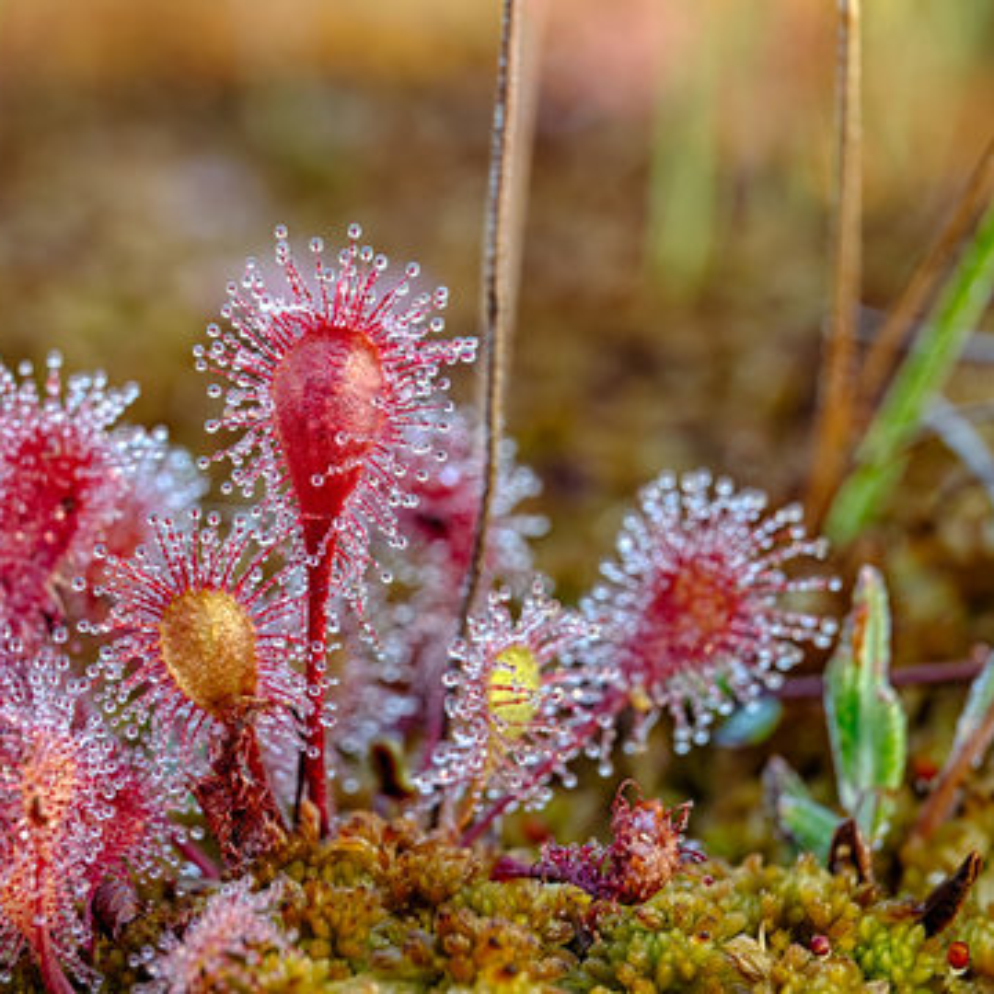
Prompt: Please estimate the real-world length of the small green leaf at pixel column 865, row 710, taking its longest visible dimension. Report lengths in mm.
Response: A ruler laid along the small green leaf at pixel column 865, row 710 would read about 15 millimetres.

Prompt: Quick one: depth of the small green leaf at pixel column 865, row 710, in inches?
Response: The camera sees the small green leaf at pixel column 865, row 710 at a depth of 4.4 inches.

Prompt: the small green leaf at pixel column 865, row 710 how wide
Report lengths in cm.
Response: The true width of the small green leaf at pixel column 865, row 710 is 0.4 centimetres.

